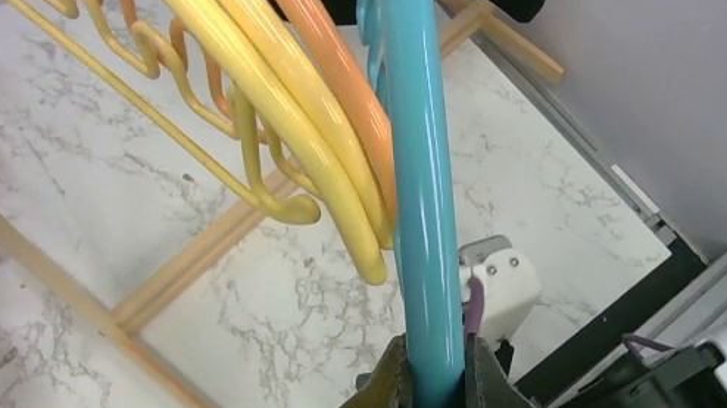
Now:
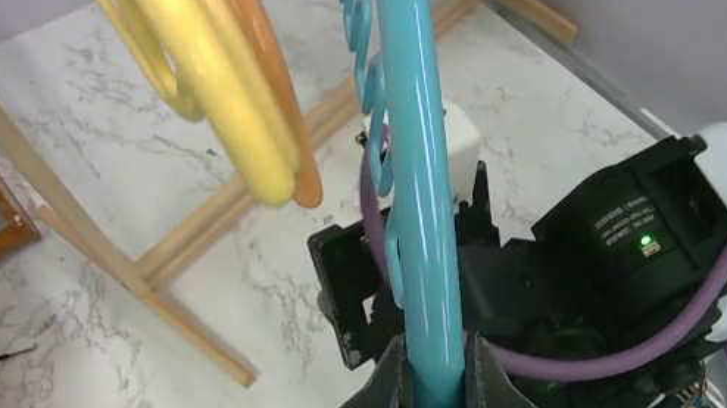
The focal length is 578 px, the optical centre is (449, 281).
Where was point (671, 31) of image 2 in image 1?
[652, 104]
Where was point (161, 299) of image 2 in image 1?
[134, 341]
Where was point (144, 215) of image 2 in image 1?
[115, 243]
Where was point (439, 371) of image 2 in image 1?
moved
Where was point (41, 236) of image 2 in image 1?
out of view
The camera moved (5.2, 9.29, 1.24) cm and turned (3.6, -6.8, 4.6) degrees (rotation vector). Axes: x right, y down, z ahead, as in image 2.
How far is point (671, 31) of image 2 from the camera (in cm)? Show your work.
Same point in image 1: (652, 104)
Lens distortion: small
Corrected for the turn = (652, 104) rotated by (-3.6, 6.8, -4.6) degrees = (714, 117)
Disparity in y = 117 − 31 = 86 px
Pixels from centre = 117 − 281 = -164 px
Depth = (focal length × move down − pixels from centre × move ahead) ÷ disparity = (578 × 9.29 − (-164) × 1.24) ÷ 86 = (5369.62 − (-203.36)) ÷ 86 = 5572.98 ÷ 86 = 64.8 cm
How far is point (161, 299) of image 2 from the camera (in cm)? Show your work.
Same point in image 1: (134, 341)
Lens distortion: small
Corrected for the turn = (134, 341) rotated by (-3.6, 6.8, -4.6) degrees = (222, 395)
Disparity in y = 395 − 299 = 96 px
Pixels from centre = 395 − 281 = 114 px
Depth = (focal length × move down − pixels from centre × move ahead) ÷ disparity = (578 × 9.29 − 114 × 1.24) ÷ 96 = (5369.62 − 141.36) ÷ 96 = 5228.26 ÷ 96 = 54.5 cm
